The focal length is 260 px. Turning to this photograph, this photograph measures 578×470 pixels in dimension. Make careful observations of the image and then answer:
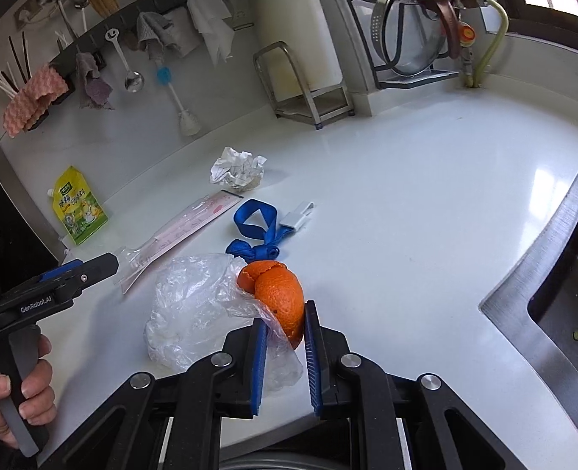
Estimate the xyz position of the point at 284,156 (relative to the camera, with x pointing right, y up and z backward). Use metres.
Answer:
(-0.006, 0.116, -0.374)

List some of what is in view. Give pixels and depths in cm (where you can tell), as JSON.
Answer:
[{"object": "orange peel", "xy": [279, 294], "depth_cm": 11.0}, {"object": "clear plastic bag", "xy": [190, 305]}, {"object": "steel sink", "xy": [571, 300]}]

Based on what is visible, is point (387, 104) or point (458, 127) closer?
point (458, 127)

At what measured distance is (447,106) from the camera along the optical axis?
0.347m

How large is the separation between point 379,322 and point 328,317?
0.106ft

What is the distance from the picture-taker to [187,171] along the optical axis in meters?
0.519

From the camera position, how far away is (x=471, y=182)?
19.5cm

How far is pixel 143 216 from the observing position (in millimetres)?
420

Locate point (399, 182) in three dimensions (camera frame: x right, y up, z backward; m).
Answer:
(0.106, 0.051, -0.231)

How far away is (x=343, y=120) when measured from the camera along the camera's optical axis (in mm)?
417

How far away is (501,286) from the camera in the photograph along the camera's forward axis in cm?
11.9

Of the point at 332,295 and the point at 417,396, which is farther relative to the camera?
the point at 332,295

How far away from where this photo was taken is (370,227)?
199 millimetres

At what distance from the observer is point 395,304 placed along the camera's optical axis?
0.142 m

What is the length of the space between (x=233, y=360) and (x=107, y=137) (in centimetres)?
62.7

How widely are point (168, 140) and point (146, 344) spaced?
0.499m

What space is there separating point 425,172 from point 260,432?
256mm

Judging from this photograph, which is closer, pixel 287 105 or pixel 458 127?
pixel 458 127
